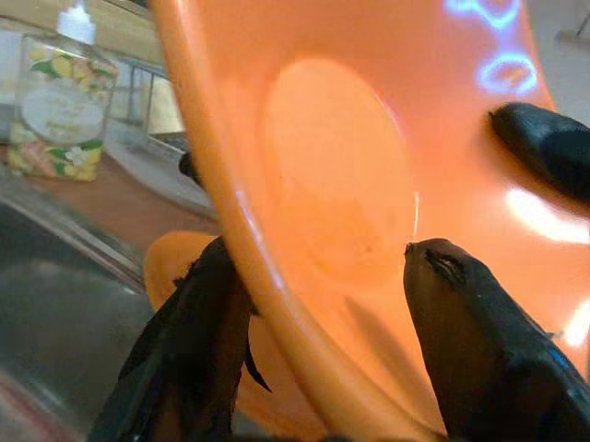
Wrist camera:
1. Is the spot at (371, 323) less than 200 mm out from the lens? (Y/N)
Y
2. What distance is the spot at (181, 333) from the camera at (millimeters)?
Looks like 63 mm.
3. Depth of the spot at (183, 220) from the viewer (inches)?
Its depth is about 15.4 in.
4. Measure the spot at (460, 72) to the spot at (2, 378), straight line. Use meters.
Around 0.401 m.
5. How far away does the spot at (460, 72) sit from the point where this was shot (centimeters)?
Roughly 16.9 cm from the viewpoint.
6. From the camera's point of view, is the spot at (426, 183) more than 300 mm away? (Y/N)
N
